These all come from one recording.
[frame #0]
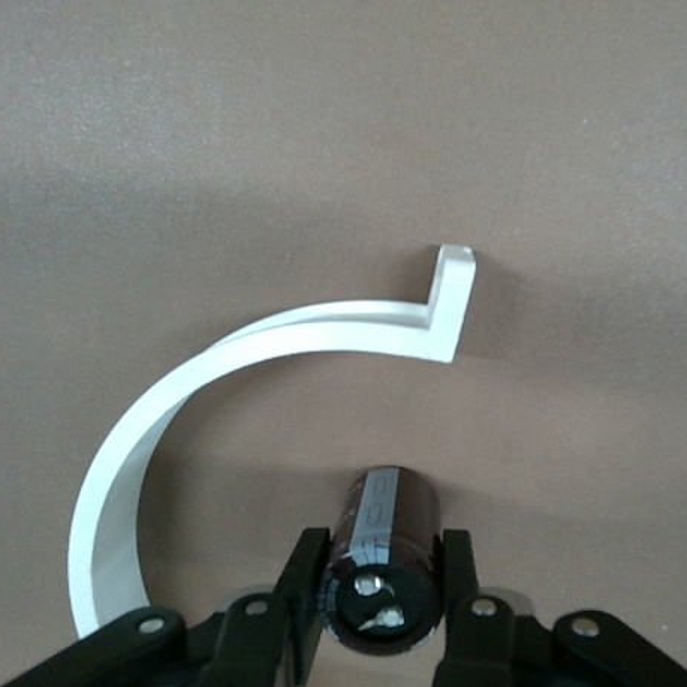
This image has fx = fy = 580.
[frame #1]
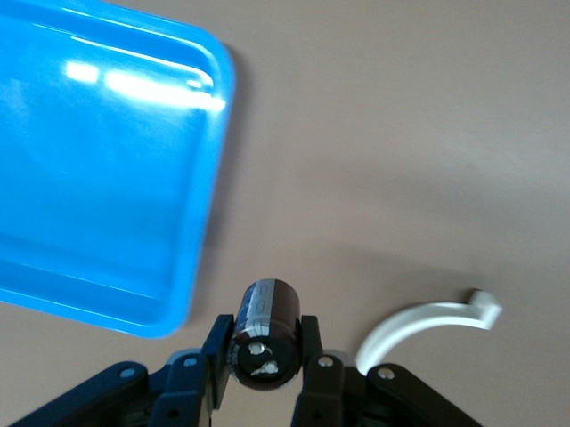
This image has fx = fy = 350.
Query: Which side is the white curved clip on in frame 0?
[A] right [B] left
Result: [B] left
